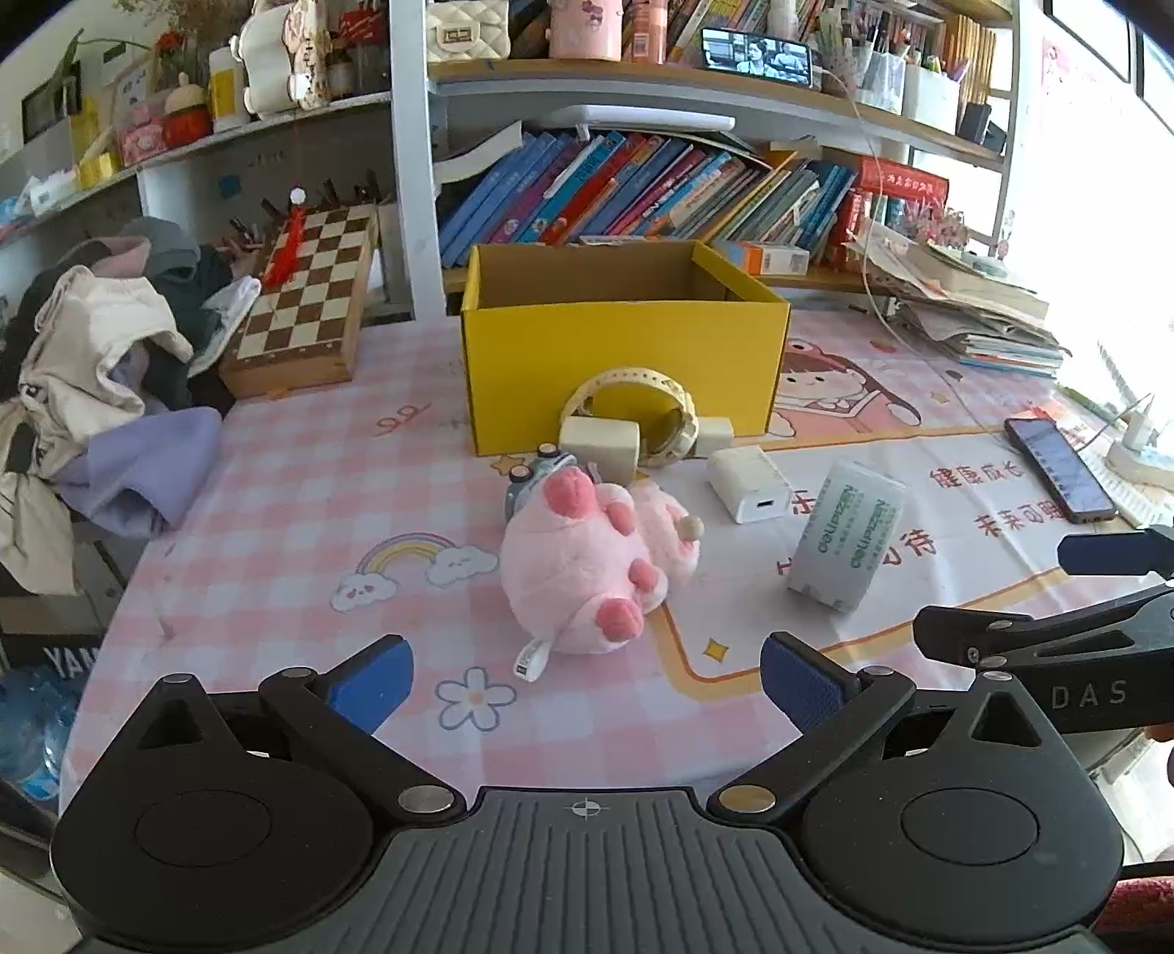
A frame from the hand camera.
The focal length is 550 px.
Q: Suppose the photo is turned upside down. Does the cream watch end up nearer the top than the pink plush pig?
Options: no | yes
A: no
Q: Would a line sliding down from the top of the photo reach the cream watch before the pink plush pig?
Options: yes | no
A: yes
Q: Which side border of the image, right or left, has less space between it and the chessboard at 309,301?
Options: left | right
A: left
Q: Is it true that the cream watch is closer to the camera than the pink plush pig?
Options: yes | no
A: no
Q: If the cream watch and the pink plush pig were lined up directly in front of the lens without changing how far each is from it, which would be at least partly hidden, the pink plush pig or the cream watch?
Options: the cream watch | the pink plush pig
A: the cream watch
